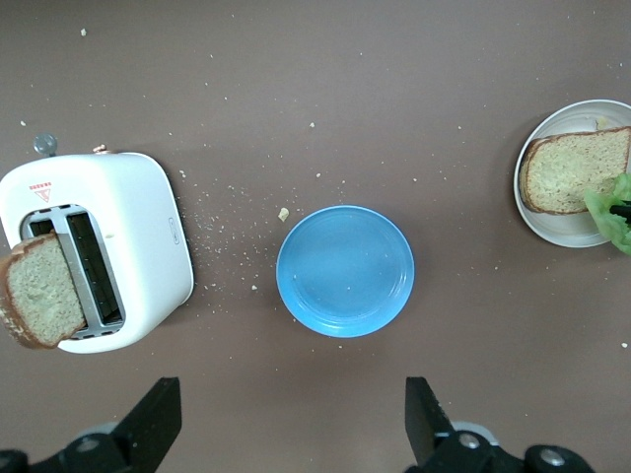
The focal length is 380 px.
Compared with the blue plate seen at (345, 268), is the toaster further right or left in the photo?
(a) left
(b) right
(a) left
Quick check: is the blue plate seen at (345, 268) too wide for fingers that open to 90 millimetres?
(a) Yes
(b) No
(a) Yes
